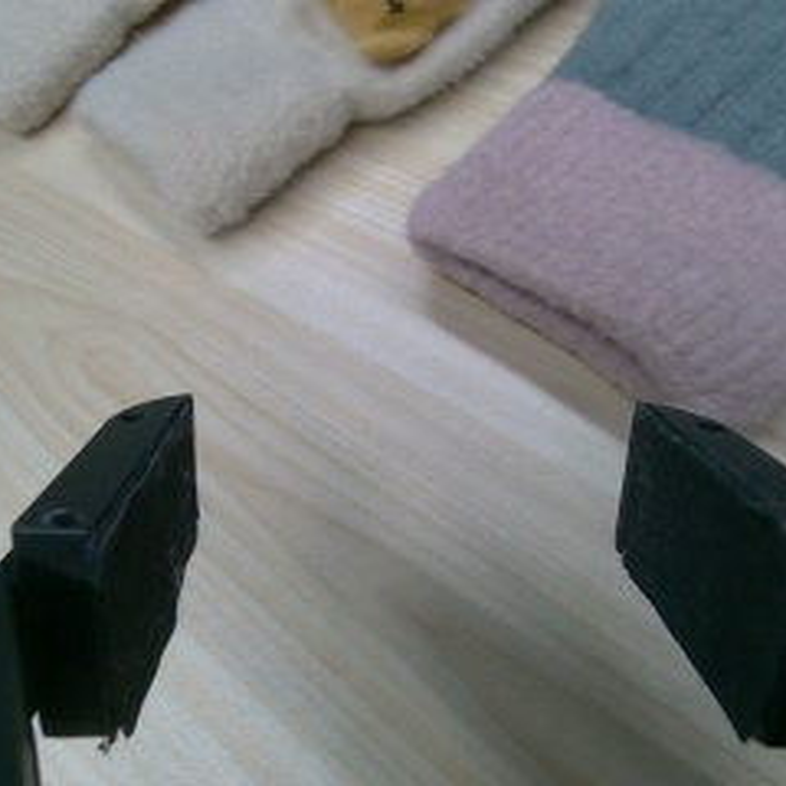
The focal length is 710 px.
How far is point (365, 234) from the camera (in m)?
0.172
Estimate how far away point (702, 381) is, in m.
0.119
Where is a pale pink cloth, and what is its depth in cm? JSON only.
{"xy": [695, 270], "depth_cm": 12.8}
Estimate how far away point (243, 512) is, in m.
0.147
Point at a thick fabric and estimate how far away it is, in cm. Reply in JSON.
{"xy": [758, 149], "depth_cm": 14.0}
